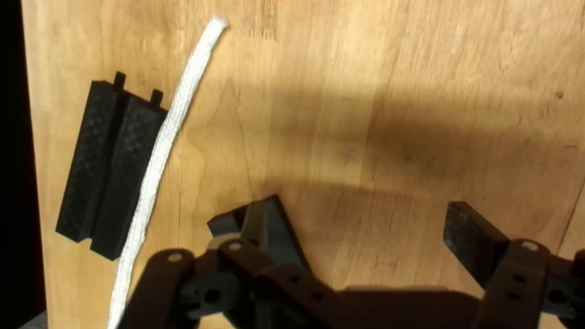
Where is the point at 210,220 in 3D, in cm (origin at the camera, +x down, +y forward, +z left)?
(4.6, 28.8, 7.2)

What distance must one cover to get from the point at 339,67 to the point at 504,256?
177mm

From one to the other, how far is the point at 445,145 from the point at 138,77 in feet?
0.824

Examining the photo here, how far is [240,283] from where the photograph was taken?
106 mm

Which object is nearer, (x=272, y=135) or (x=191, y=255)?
(x=191, y=255)

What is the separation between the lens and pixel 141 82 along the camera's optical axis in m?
0.281

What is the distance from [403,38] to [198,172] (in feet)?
0.637

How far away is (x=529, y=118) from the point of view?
233 mm

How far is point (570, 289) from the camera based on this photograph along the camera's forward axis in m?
0.110

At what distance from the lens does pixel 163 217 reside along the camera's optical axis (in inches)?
12.10

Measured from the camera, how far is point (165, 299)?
0.087 meters

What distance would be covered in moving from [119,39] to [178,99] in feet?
0.234

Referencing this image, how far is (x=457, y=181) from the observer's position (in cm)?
25.1

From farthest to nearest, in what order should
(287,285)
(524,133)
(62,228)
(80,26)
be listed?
(62,228)
(80,26)
(524,133)
(287,285)

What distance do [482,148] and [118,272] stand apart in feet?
1.106

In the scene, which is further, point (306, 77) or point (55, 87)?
point (55, 87)

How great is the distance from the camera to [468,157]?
0.807 feet

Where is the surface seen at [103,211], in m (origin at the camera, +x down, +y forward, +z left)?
(0.041, 0.306, 0.173)

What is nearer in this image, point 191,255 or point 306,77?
point 191,255

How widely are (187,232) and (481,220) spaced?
0.245 metres

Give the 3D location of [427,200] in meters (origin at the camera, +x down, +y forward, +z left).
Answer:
(0.026, 0.258, -0.102)

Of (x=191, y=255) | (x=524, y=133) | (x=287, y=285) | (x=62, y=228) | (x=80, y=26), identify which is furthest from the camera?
(x=62, y=228)

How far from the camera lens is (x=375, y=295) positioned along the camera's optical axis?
0.094 m
